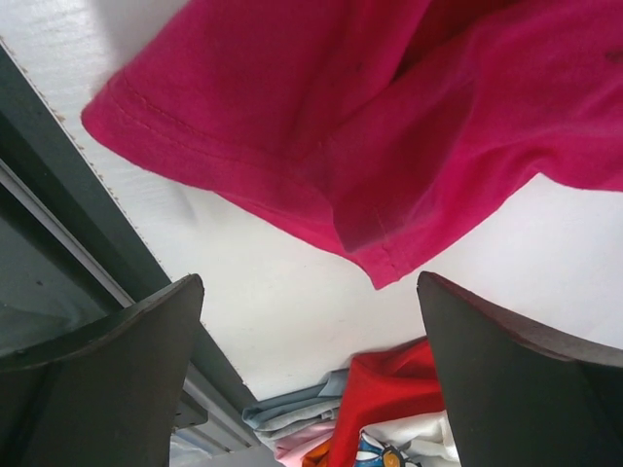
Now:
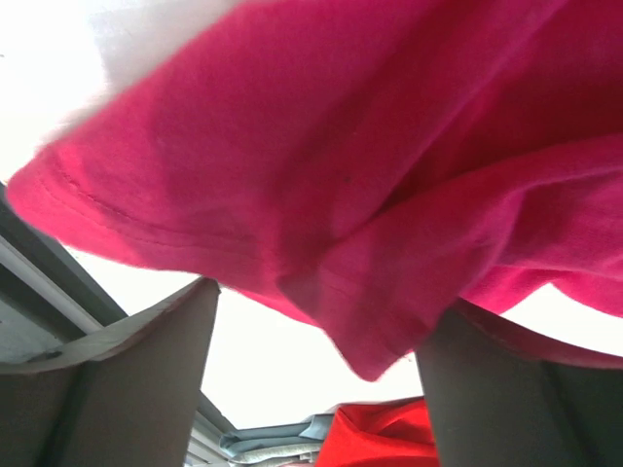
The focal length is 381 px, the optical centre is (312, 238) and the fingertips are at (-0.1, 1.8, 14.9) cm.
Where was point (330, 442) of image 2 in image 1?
[349, 391]
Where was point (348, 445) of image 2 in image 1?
[367, 390]
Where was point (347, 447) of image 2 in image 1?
[365, 392]
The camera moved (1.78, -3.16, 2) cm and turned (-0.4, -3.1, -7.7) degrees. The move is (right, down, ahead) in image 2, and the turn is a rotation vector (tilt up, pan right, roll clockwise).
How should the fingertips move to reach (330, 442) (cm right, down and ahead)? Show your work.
In image 1: (349, 391)
Lens distortion: small
Corrected for the turn = (349, 391) rotated by (0.4, 3.1, 7.7) degrees = (349, 394)
Parallax in y = 394 - 442 = -48 px
Pixels from centre = 394 - 238 = 156 px
Depth = (focal length * move down - pixels from centre * move ahead) / parallax = (381 * (-3.16) - 156 * 2) / (-48) = (-1203.96 - 312) / (-48) = -1515.96 / (-48) = 31.6 cm
Right of the camera = (x - centre x) * depth / focal length = (330 - 312) * 31.6 / 381 = 1.5 cm
Down from the camera = (y - centre y) * depth / focal length = (442 - 238) * 31.6 / 381 = 16.9 cm
Offset = (right, down, depth) - fingertips = (1.5, 16.9, 31.6) - (-0.1, 1.8, 14.9) = (1.6, 15.1, 16.7) cm
Would closing now pinch that exact spot? no
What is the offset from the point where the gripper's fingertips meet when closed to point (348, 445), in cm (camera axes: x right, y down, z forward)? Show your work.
In image 1: (367, 390)
Lens distortion: small
Corrected for the turn = (367, 390) rotated by (0.4, 3.1, 7.7) degrees = (367, 396)
Parallax in y = 396 - 445 = -49 px
Pixels from centre = 396 - 238 = 158 px
Depth = (focal length * move down - pixels from centre * move ahead) / parallax = (381 * (-3.16) - 158 * 2) / (-49) = (-1203.96 - 316) / (-49) = -1519.96 / (-49) = 31.0 cm
Right of the camera ≈ 3.0 cm
Down from the camera ≈ 17.0 cm
Offset = (right, down, depth) - fingertips = (3.0, 17.0, 31.0) - (-0.1, 1.8, 14.9) = (3.1, 15.2, 16.1) cm
Would closing now pinch that exact spot? no
